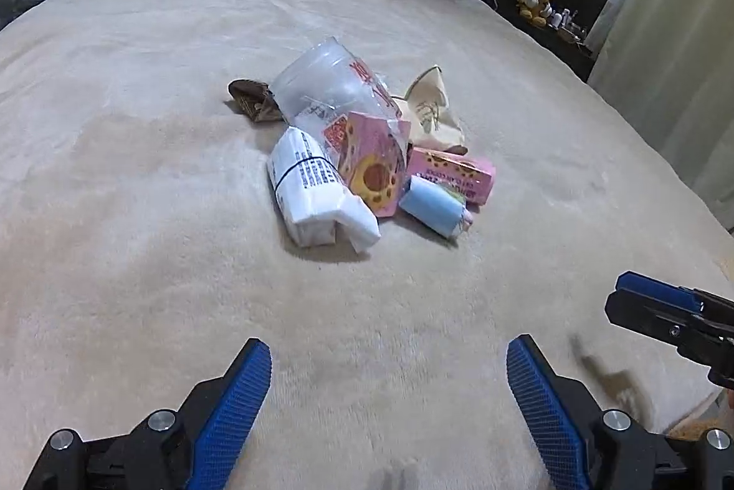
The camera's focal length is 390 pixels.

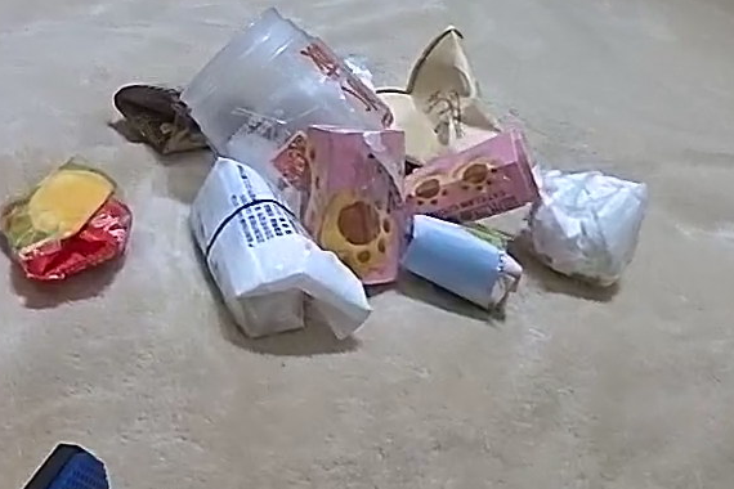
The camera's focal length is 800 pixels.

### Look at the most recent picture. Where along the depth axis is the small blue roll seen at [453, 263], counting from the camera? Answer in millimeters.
315mm

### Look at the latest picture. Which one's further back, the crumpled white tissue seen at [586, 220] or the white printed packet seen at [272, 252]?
The crumpled white tissue

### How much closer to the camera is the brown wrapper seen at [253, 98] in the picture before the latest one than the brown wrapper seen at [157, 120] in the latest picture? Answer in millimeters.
95mm

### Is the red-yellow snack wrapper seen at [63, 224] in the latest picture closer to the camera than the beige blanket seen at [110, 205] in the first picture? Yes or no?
No

